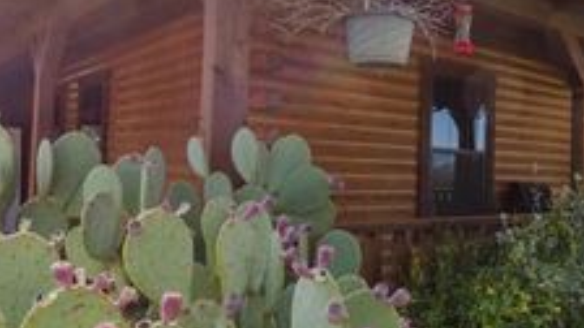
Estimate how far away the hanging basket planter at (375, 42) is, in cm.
347.5
